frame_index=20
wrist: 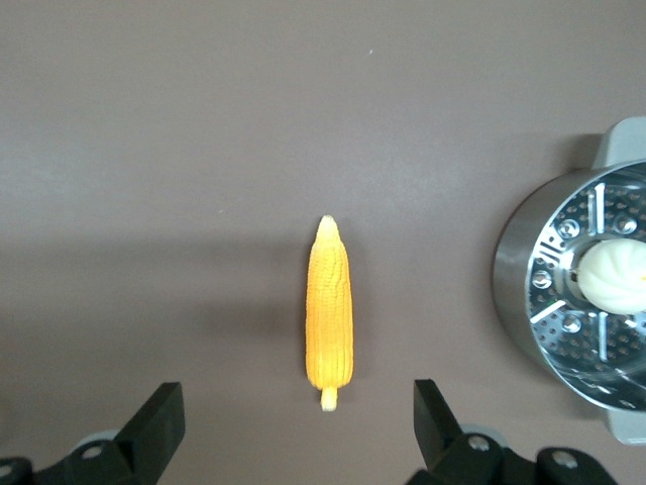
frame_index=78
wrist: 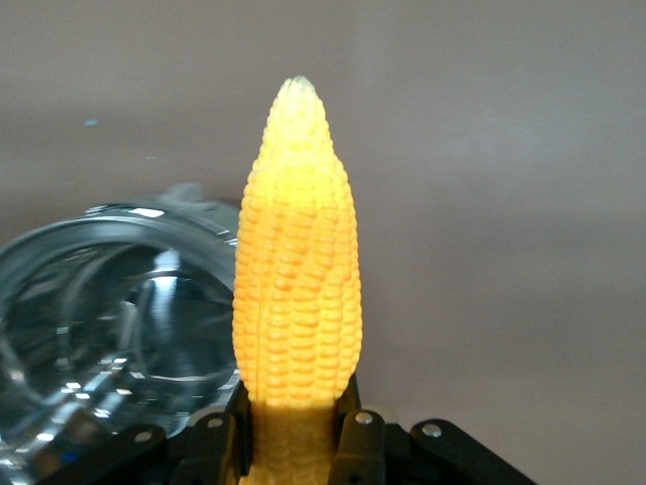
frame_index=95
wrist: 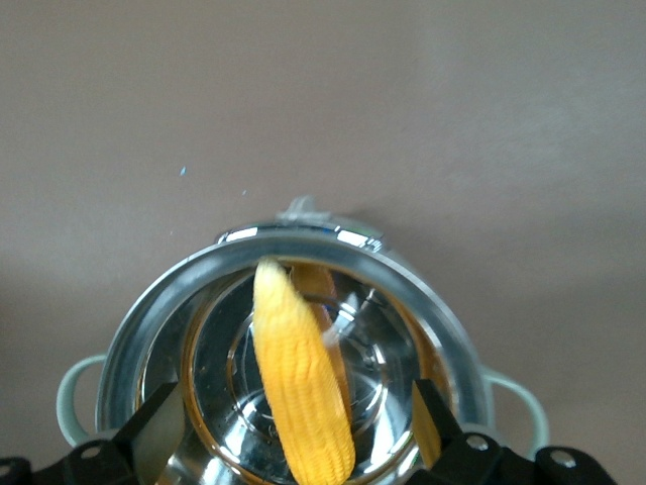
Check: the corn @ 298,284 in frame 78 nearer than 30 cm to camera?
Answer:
yes
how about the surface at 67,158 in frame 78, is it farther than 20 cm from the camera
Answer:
yes
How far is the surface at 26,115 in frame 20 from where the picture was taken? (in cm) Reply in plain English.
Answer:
Maybe 41.2 cm.
